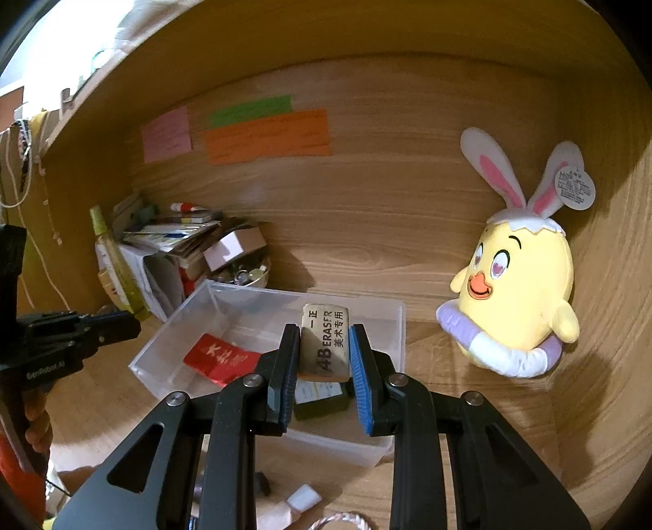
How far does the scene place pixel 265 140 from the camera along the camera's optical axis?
0.318 metres

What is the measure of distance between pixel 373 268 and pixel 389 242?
0.050 metres

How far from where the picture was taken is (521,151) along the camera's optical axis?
21.4cm

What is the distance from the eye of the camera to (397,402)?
0.231 ft

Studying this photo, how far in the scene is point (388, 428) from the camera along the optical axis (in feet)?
0.209

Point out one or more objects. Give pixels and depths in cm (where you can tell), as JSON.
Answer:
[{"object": "clear plastic box", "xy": [397, 325]}, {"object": "worn beige eraser", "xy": [324, 341], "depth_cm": 11.7}, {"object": "red snack packet", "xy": [222, 360], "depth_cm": 27.1}]

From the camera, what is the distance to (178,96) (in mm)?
275

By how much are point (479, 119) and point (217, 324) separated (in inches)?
17.52

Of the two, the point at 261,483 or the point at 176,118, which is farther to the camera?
the point at 176,118

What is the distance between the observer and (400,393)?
71 mm

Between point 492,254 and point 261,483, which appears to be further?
point 492,254

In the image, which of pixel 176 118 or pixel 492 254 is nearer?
pixel 492 254

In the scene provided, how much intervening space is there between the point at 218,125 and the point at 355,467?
18.54 inches

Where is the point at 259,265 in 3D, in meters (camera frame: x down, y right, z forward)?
(-0.008, -0.095, 0.379)

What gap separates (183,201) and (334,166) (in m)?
0.299

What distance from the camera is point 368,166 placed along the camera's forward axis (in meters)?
0.302

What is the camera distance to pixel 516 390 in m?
0.205

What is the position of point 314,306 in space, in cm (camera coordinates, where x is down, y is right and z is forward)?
(1.9, -0.3, 13.0)
